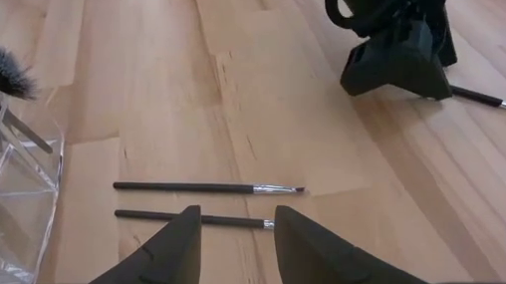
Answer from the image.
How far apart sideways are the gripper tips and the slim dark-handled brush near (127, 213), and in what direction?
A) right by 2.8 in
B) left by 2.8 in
B) left by 2.8 in
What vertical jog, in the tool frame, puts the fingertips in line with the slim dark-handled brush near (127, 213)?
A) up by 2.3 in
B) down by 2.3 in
B) down by 2.3 in
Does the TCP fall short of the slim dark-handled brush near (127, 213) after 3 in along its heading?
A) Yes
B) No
A) Yes
